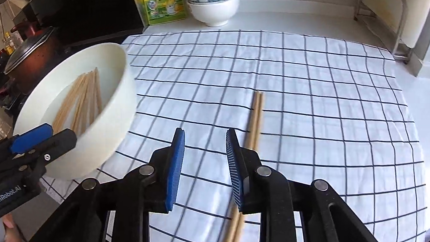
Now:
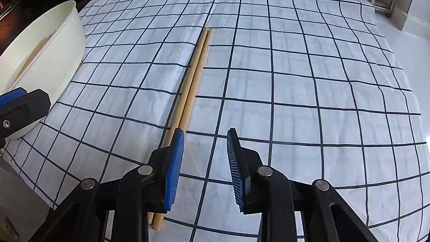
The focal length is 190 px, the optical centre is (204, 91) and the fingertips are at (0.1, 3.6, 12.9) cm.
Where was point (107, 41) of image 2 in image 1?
[159, 91]
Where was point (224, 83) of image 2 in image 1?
[278, 149]
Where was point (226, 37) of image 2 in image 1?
[275, 102]
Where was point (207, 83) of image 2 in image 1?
[265, 148]
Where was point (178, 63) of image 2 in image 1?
[238, 128]
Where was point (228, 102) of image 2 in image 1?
[281, 165]
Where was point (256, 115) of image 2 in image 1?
[302, 176]
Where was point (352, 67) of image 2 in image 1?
[373, 128]
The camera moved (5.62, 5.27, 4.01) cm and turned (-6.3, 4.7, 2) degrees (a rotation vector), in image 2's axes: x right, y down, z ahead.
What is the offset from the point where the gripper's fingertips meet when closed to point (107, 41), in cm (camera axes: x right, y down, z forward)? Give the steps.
Match in image 1: (159, 91)
Lens distortion: too large to triangulate
Depth ≈ 27.9 cm
Right of the camera ≈ -16.3 cm
Down from the camera ≈ -8.4 cm
From the fingertips = (right, down, depth) − fingertips = (-16.3, -8.4, 27.9) − (0.1, 3.6, 12.9) = (-16.4, -12.0, 15.0) cm
Between the fingers? no
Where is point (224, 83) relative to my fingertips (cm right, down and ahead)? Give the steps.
Match in image 1: (278, 149)
Lens distortion: too large to triangulate
Depth ≈ 19.0 cm
Right of the camera = (x − centre x) × depth ÷ focal length = (224 − 204) × 19.0 ÷ 190 = 2.0 cm
Down from the camera = (y − centre y) × depth ÷ focal length = (83 − 91) × 19.0 ÷ 190 = -0.8 cm
From the fingertips = (right, down, depth) − fingertips = (2.0, -0.8, 19.0) − (0.1, 3.6, 12.9) = (1.9, -4.4, 6.1) cm
Between the fingers? no
